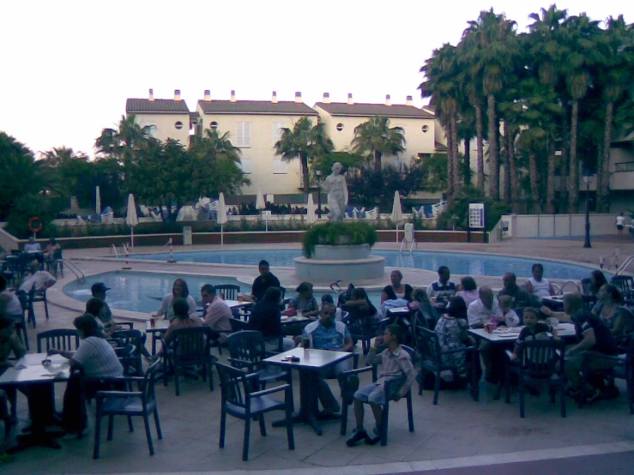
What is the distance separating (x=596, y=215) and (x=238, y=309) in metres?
36.6

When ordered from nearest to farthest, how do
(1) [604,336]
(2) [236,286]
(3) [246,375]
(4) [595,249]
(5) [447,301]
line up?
(3) [246,375] → (1) [604,336] → (5) [447,301] → (2) [236,286] → (4) [595,249]

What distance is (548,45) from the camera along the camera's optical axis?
3941 cm

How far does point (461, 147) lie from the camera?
6425 centimetres

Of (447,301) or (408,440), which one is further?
(447,301)

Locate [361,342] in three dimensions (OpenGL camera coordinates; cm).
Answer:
(75, -176, -1087)

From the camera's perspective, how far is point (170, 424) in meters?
7.11

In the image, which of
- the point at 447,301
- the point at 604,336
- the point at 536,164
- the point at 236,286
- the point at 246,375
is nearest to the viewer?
the point at 246,375

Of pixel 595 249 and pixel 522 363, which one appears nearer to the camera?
pixel 522 363

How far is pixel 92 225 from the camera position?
34.8 metres

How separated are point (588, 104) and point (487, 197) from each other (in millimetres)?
10432

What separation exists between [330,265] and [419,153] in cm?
4368

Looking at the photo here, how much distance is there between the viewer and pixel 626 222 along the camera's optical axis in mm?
41344

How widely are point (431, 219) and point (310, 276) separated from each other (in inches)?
855

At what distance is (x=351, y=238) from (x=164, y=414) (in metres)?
11.4

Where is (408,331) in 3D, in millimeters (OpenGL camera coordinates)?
(1364, -1396, -9656)

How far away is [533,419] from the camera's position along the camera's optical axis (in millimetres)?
7105

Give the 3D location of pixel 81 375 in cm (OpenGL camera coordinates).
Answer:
(-235, -137, -646)

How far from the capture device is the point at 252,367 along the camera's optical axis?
754 cm

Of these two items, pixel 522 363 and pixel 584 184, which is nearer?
pixel 522 363

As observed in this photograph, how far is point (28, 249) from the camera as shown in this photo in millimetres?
22375

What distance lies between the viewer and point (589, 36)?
4025 cm

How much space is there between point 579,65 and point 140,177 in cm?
2660
